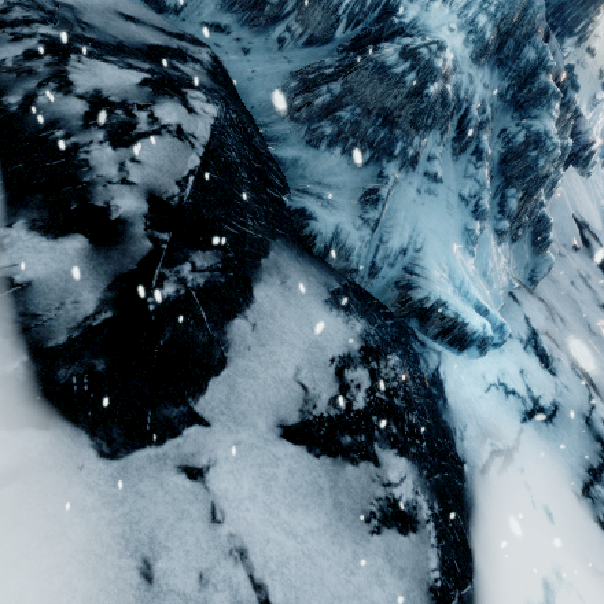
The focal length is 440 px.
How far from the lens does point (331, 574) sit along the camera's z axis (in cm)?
489

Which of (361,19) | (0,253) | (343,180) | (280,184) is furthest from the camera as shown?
(361,19)

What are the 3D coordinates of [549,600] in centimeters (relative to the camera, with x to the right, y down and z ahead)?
(380, 448, 716)

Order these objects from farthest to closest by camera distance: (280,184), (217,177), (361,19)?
(361,19) > (280,184) > (217,177)

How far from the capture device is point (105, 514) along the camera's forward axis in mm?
4326

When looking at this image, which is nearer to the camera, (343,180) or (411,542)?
(411,542)

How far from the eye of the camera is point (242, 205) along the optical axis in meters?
6.39

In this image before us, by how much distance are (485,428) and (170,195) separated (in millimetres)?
6610

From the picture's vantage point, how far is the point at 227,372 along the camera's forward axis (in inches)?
207

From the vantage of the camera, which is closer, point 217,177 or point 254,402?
point 254,402

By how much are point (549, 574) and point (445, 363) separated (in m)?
3.52

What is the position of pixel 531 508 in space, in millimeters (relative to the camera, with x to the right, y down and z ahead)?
(3961, 3476, 7866)

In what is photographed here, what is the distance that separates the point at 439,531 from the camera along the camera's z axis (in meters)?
5.96

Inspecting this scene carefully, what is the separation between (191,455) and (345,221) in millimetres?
4679

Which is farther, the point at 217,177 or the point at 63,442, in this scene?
the point at 217,177

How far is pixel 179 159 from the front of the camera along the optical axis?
5733mm

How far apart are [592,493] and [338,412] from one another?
21.2 ft

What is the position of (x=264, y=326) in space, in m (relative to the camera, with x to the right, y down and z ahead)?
(-0.48, 0.27, 5.80)

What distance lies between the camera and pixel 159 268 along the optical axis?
204 inches

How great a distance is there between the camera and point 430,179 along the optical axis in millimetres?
9281

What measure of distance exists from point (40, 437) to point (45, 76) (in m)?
4.74

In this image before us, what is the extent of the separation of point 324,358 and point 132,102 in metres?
4.43

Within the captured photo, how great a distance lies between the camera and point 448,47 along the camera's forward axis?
28.5ft
